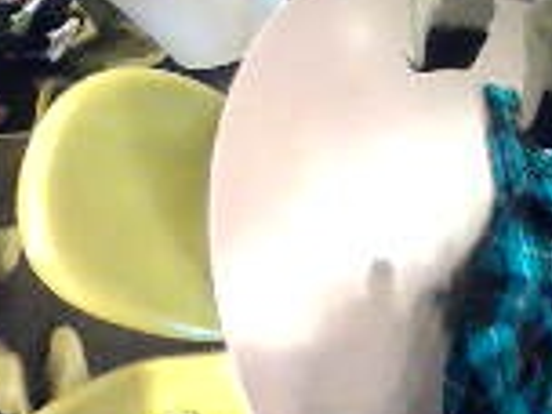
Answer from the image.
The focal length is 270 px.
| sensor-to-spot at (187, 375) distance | 52 centimetres |
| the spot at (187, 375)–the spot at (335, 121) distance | 59 centimetres |
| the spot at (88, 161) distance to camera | 32 centimetres |
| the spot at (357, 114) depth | 25 centimetres |
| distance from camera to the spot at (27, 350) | 133 centimetres |
